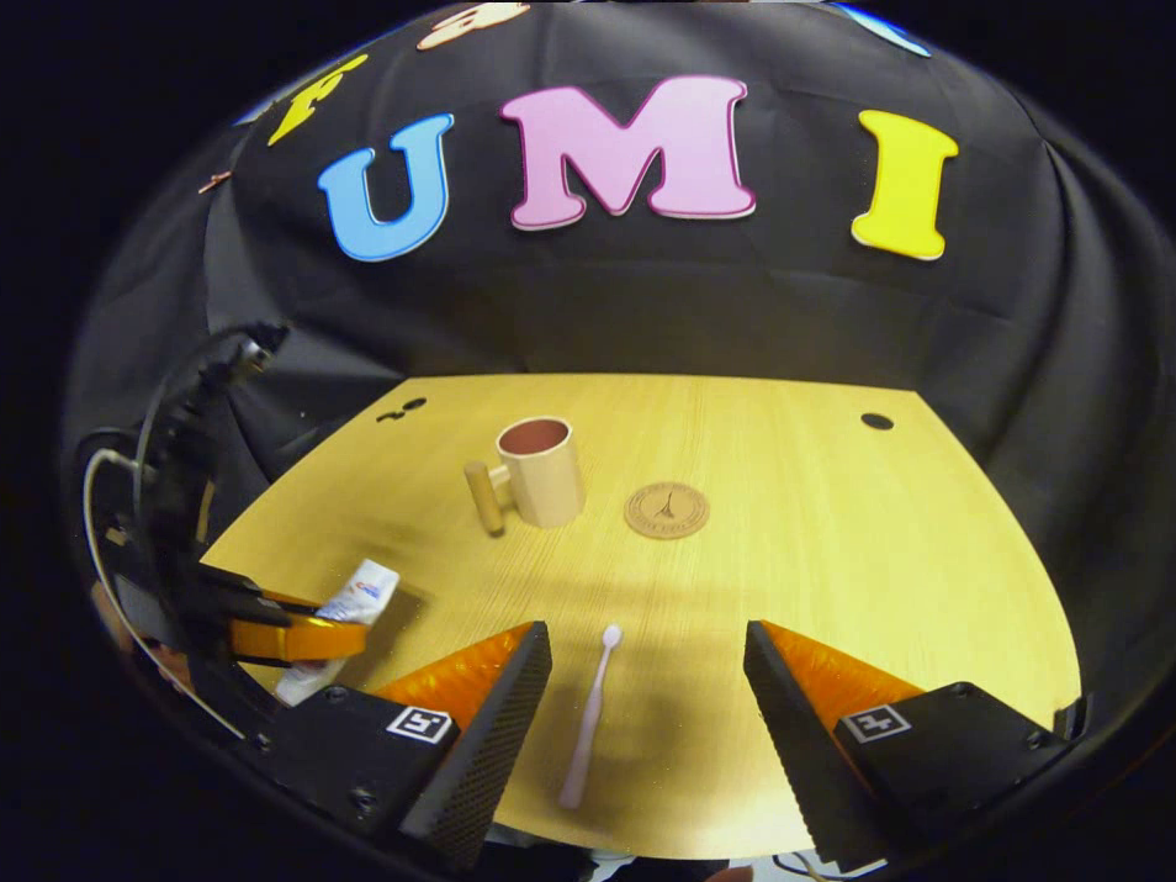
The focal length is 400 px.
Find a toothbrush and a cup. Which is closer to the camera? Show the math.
Toothbrush: pixel (586, 738), depth ~ 19.6 cm
Cup: pixel (547, 473), depth ~ 35.8 cm
Depths: 19.6 < 35.8
Closer to the camera: toothbrush
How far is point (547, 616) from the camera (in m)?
0.295
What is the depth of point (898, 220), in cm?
39.5
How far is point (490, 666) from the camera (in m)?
0.104
